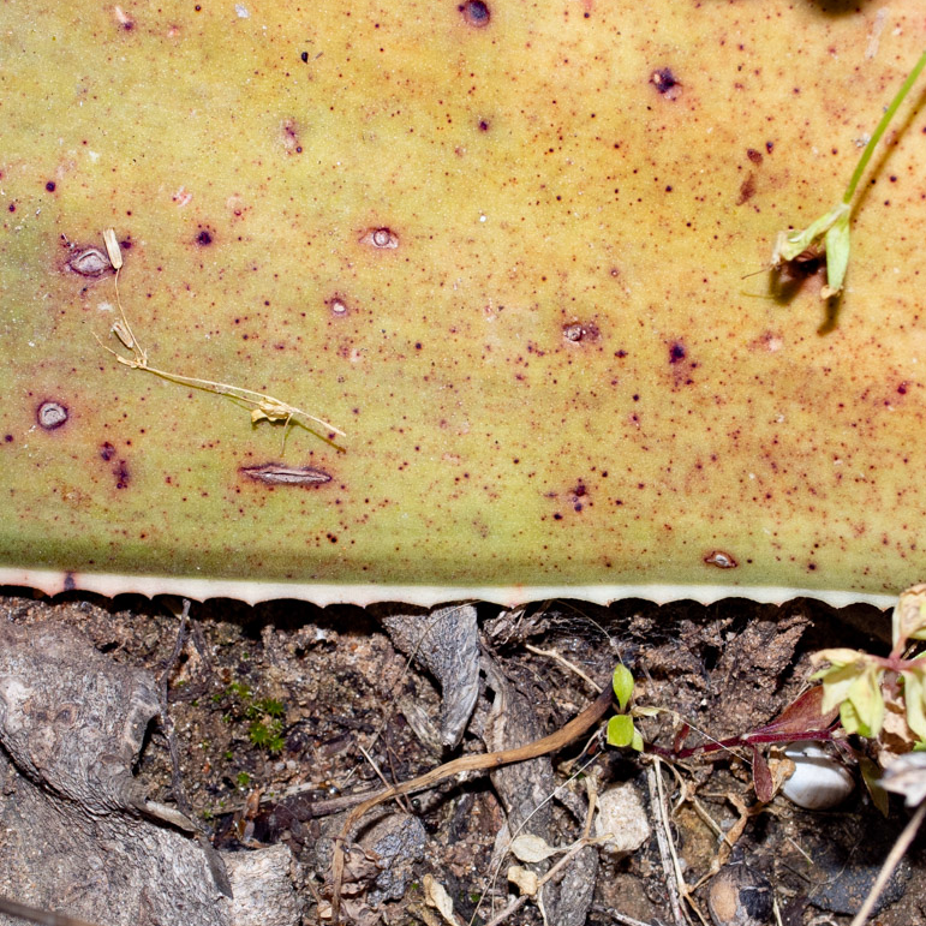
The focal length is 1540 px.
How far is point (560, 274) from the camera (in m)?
0.182
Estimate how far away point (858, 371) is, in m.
0.181
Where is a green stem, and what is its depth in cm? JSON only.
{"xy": [920, 70], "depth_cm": 17.6}
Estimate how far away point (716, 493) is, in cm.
18.4
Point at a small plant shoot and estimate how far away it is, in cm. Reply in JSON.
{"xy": [906, 679], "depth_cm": 18.3}
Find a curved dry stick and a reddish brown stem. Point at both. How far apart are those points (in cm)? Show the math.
Curved dry stick: pixel (454, 769), depth ~ 21.2 cm
Reddish brown stem: pixel (740, 742), depth ~ 21.3 cm
Gap across the image ~ 4.0 cm
Depth gap = 21.3 - 21.2 = 0.1 cm
Total distance = sqrt(gap across the image**2 + depth gap**2) = sqrt(4.0**2 + 0.1**2) = 4.0 cm
